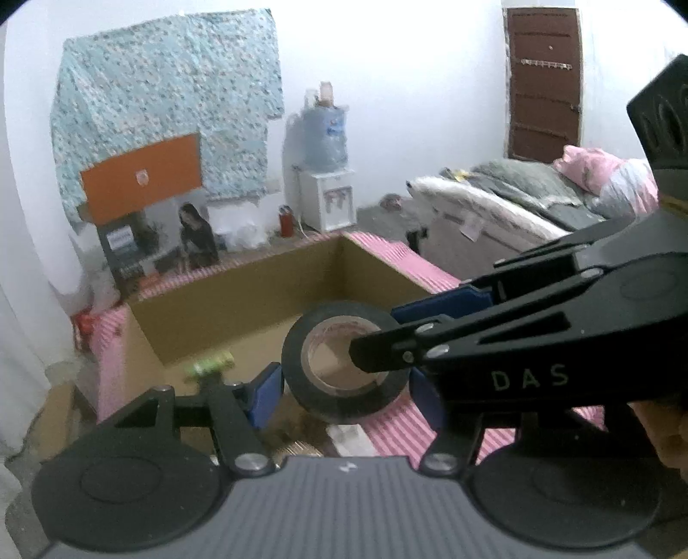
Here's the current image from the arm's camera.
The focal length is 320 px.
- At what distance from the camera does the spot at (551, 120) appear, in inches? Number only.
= 82
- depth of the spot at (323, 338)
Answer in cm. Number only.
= 17
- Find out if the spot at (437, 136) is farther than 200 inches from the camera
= No.
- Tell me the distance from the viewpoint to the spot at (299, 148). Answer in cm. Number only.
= 178
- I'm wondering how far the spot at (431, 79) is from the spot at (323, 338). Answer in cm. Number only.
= 247
